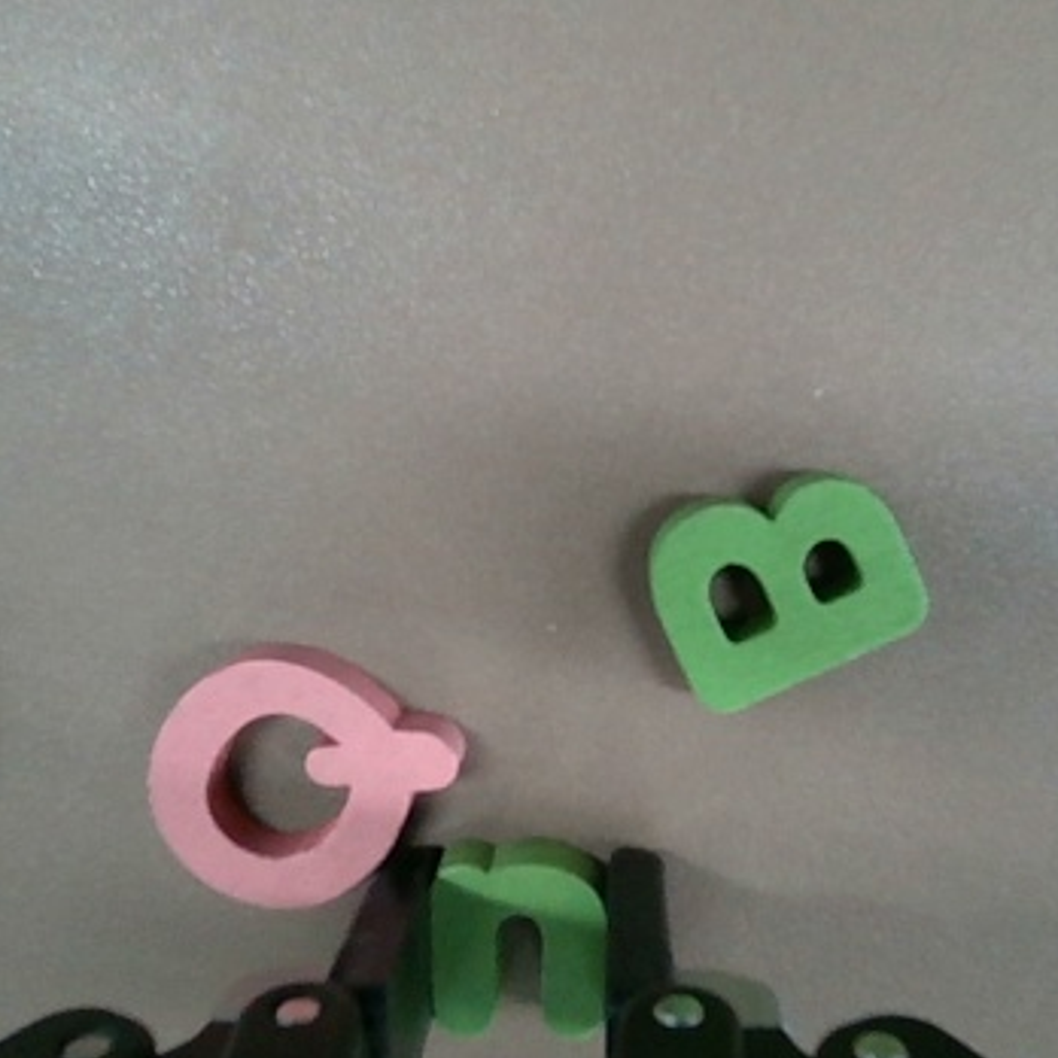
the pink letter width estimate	3.2 cm.
